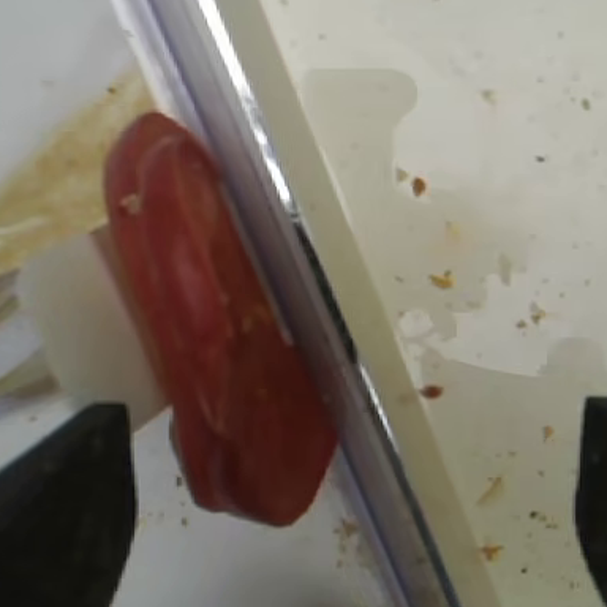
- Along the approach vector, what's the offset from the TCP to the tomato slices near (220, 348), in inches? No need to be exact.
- 1 inch
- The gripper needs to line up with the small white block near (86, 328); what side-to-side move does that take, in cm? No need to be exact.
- 5 centimeters left
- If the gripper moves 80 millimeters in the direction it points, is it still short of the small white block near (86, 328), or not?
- no
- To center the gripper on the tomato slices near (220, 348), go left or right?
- left
